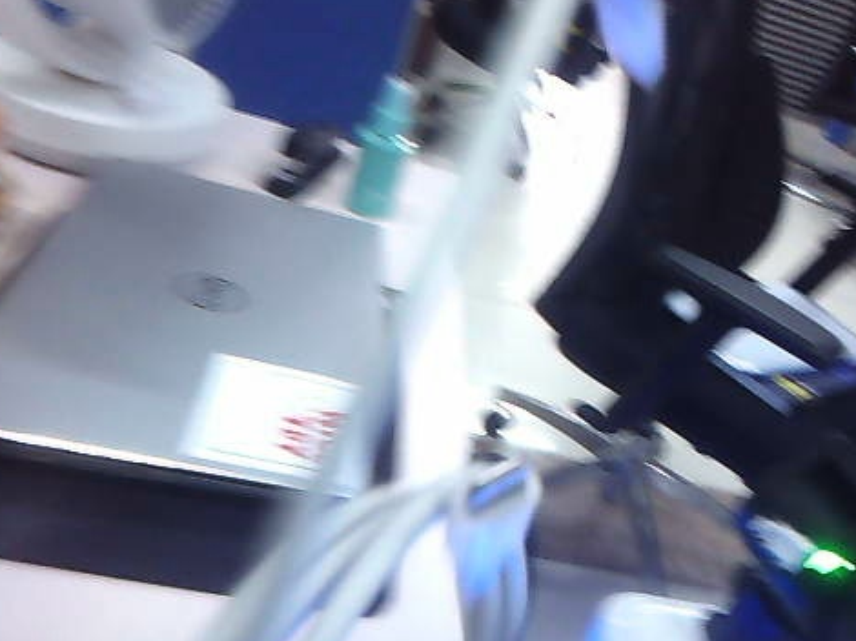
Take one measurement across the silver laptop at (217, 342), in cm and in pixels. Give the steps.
True size ≈ 21.3 cm
Endpoints: (8, 287), (358, 379)
Apparent size = sqrt((358 - 8)^2 + (379 - 287)^2) = 362 px
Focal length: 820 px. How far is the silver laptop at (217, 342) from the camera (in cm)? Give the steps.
Depth = focal length * true size / apparent size = 820 * 21.3 / 362 = 48.2 cm
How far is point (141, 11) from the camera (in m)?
0.59
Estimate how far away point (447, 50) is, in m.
3.06
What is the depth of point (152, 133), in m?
0.65
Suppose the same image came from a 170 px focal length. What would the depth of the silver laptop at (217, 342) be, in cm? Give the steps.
Depth = focal length * true size / apparent size = 170 * 21.3 / 362 = 10.0 cm
